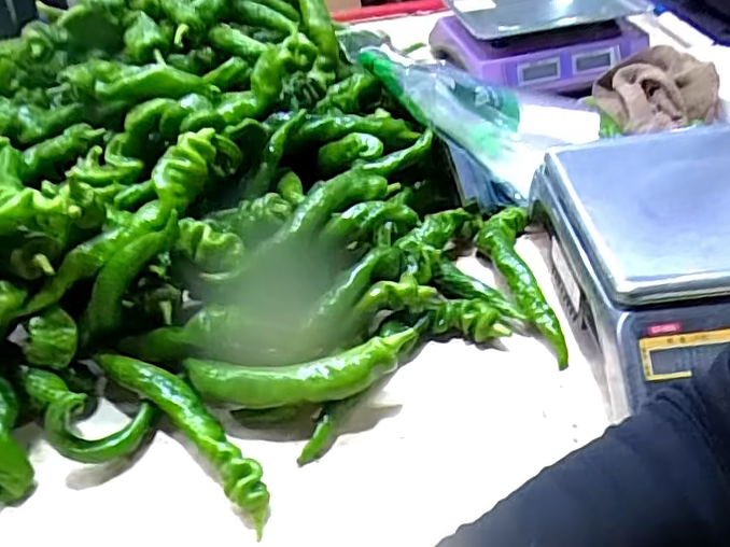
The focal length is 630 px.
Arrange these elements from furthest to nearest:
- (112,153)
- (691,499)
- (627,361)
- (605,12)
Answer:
1. (605,12)
2. (112,153)
3. (627,361)
4. (691,499)

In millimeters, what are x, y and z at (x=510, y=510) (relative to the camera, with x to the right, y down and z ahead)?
(68, 110, 295)

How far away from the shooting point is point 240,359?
1.880ft

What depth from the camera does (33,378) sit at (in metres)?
0.535

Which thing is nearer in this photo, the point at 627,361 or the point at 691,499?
the point at 691,499

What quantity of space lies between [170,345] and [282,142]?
232mm

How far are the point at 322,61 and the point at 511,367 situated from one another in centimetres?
42.5

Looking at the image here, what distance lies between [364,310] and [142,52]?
37.6cm

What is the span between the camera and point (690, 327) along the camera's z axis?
486 millimetres

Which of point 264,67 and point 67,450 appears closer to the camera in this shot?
point 67,450

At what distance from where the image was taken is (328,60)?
756 mm

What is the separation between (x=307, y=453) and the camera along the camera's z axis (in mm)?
531

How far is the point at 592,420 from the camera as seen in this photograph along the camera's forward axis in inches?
21.09

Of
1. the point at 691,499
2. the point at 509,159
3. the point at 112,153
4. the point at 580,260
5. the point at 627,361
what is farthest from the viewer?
the point at 509,159

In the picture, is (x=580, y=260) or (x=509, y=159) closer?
(x=580, y=260)

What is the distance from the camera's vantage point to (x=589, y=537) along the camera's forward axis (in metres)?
0.280

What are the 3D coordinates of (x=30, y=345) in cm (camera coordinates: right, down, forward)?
(-28.1, 6.0, 53.2)

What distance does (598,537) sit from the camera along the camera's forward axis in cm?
28.0

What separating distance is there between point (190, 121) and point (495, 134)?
0.421m

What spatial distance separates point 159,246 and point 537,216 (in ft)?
1.377

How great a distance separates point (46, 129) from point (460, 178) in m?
0.475

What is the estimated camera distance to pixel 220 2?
0.694 m

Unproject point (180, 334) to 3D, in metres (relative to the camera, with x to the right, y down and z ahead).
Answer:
(-0.163, 0.054, 0.560)
